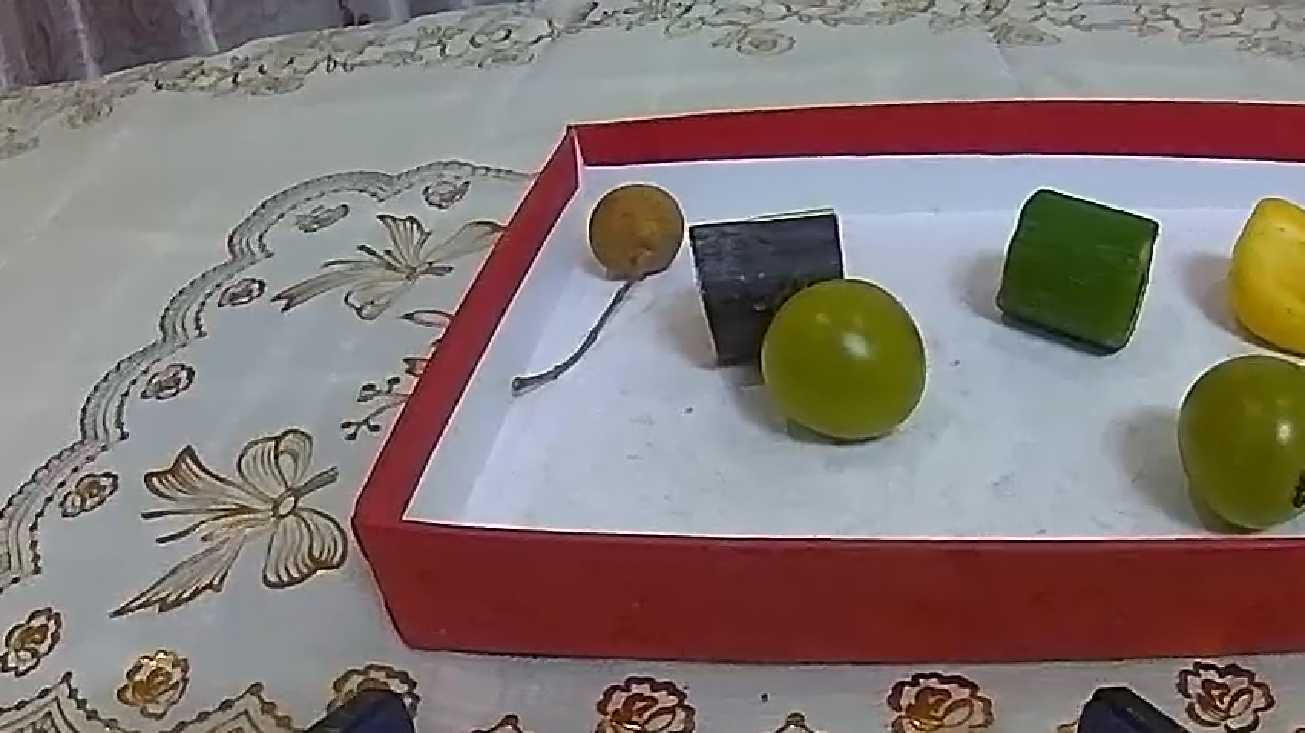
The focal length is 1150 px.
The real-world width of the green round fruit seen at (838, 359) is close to 3.5 cm.
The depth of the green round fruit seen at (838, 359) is 23.9 cm.
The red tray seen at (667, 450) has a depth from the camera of 26.0 cm.
